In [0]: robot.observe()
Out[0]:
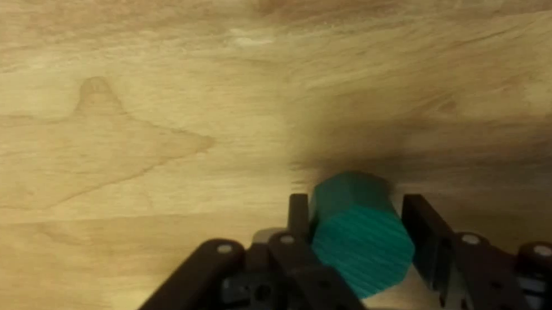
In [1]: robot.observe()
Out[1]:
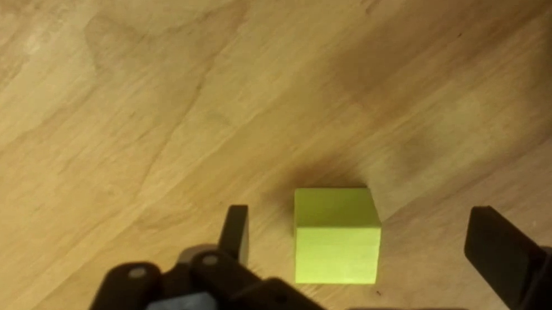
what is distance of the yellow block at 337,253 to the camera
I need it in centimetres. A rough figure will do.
16 centimeters.
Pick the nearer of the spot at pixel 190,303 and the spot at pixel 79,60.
The spot at pixel 190,303.
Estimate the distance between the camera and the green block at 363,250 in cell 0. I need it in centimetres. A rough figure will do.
14 centimeters.
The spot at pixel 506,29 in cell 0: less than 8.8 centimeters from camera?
No.
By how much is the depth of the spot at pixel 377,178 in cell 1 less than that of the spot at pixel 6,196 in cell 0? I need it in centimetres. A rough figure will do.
3 centimeters.
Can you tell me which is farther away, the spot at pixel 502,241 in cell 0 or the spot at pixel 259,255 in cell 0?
The spot at pixel 502,241 in cell 0.
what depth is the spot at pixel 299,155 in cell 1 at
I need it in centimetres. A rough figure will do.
18 centimeters.
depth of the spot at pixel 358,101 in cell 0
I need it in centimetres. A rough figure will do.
17 centimeters.
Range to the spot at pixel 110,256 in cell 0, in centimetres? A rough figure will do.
22 centimeters.
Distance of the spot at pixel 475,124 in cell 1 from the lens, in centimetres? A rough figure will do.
18 centimeters.
